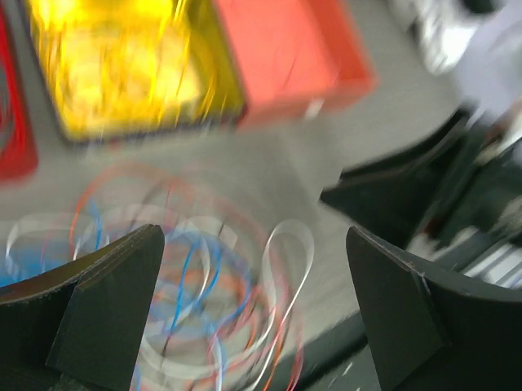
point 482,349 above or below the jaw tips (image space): below
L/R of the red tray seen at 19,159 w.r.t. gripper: left
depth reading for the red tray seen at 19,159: 9.8 inches
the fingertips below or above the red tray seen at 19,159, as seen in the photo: below
